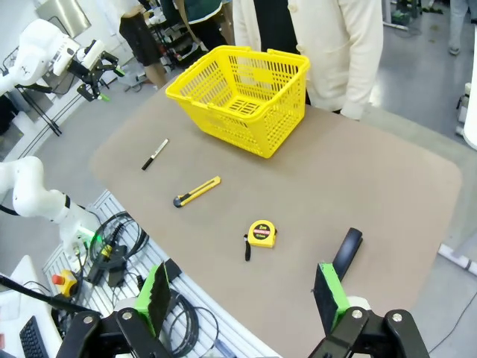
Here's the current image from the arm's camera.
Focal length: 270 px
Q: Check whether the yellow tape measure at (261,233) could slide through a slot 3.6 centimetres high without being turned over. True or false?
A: True
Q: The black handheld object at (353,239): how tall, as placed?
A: Roughly 5.6 centimetres
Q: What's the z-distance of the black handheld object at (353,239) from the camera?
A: Roughly 47.6 centimetres
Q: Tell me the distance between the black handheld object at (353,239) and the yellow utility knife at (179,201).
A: Roughly 45.6 centimetres
